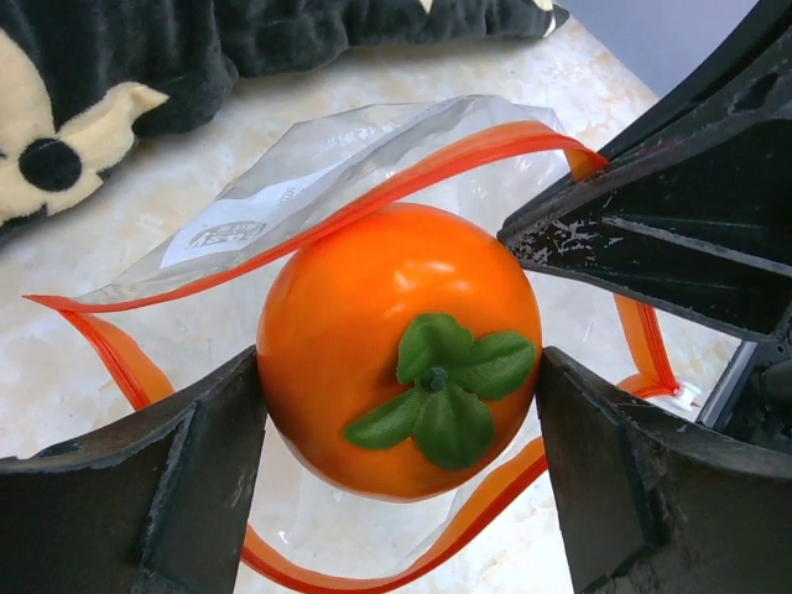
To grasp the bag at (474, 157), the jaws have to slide right.
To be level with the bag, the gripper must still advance 2.0 centimeters.
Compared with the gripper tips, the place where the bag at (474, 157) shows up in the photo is higher.
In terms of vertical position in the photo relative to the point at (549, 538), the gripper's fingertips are further up.
